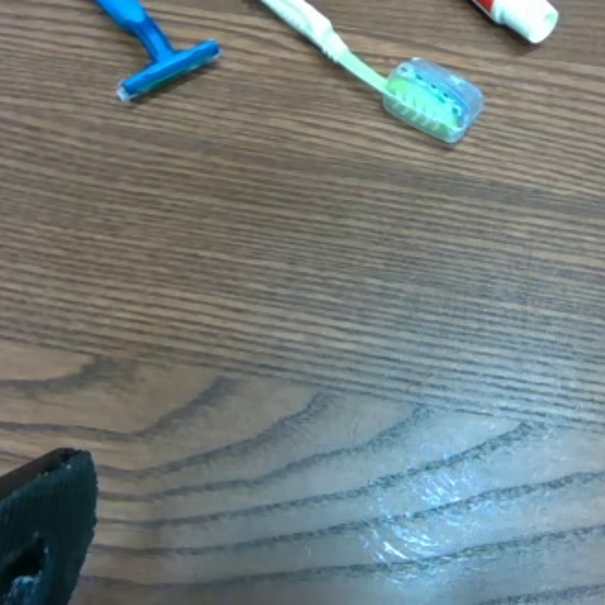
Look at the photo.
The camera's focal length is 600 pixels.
**Question:** If I want to set a napkin beside the toothpaste tube at (520,2) on the side facing the blue razor at (172,61), which side of the toothpaste tube at (520,2) is that in the image, right or left?
**Answer:** Left.

**Question:** Seen from in front of a backlit sign showing this photo, does the toothpaste tube at (520,2) appear to the left or right of the blue razor at (172,61)?
**Answer:** Right.

